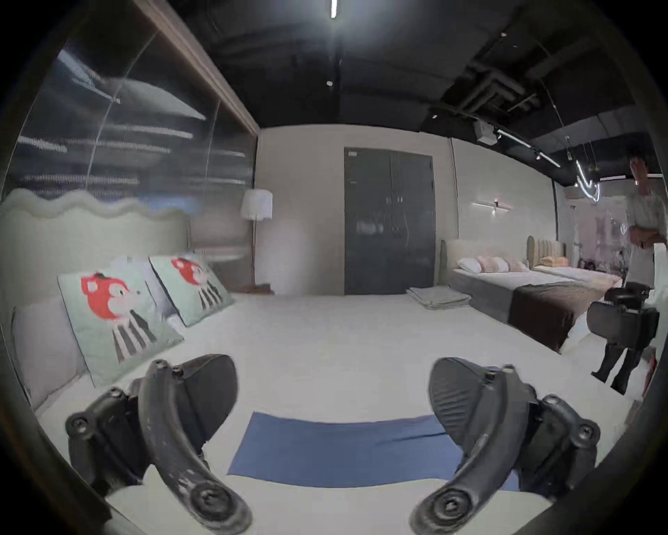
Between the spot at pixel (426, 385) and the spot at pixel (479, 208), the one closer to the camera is the spot at pixel (426, 385).
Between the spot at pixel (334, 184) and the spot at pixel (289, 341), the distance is 100 inches.
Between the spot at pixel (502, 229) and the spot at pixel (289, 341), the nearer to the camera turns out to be the spot at pixel (289, 341).
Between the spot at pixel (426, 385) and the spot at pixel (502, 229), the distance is 153 inches.
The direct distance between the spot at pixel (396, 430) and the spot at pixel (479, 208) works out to 145 inches.
